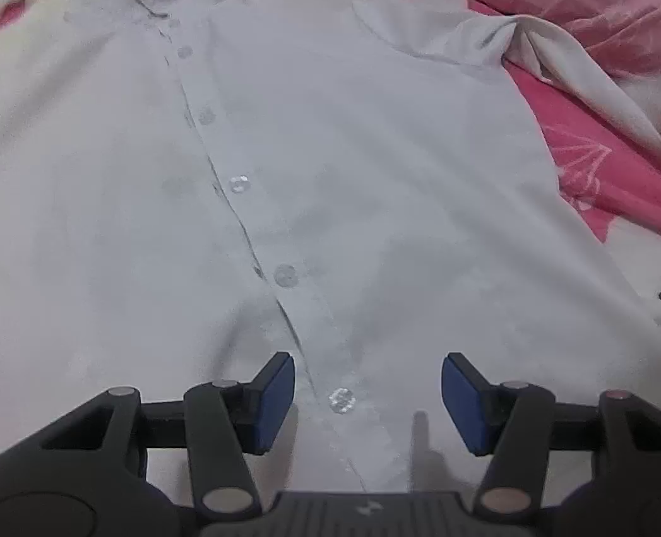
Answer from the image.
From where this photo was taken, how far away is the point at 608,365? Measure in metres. 0.227 metres
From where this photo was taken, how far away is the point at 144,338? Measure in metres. 0.207 metres
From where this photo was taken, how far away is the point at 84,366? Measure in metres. 0.194 metres
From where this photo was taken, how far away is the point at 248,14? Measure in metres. 0.366 metres
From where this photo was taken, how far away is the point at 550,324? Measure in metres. 0.236 metres
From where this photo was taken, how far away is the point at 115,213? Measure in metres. 0.241 metres
